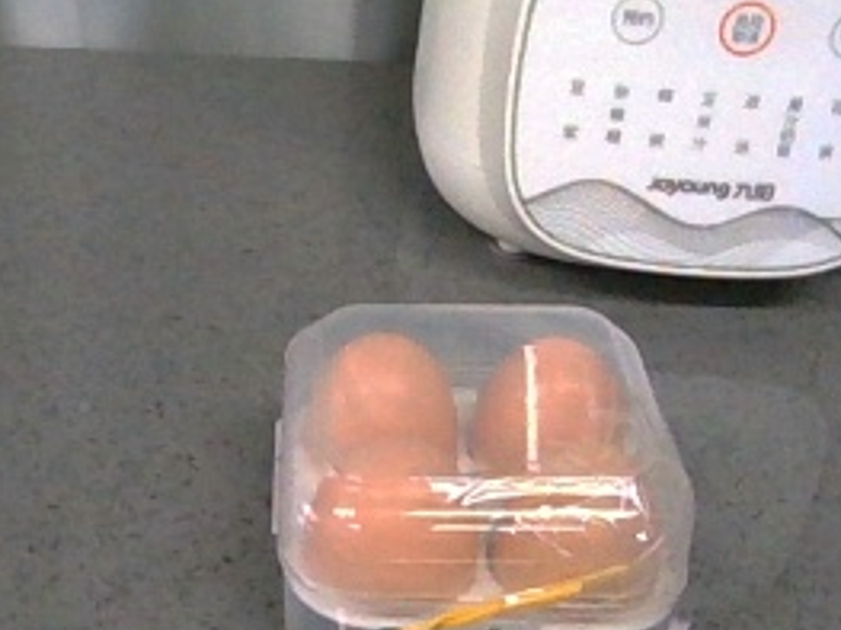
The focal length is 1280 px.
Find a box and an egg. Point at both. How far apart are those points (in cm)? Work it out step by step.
Box: pixel (474, 458), depth ≈ 31.1 cm
Egg: pixel (554, 404), depth ≈ 33.2 cm
Offset across the image ≈ 2.7 cm
Depth offset = 33.2 − 31.1 = 2.1 cm
Straight-line distance = √(offset across the image² + depth offset²) = √(2.7² + 2.1²) = 3.4 cm
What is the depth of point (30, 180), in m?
0.573
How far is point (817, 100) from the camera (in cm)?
43.9
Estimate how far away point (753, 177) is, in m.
0.455
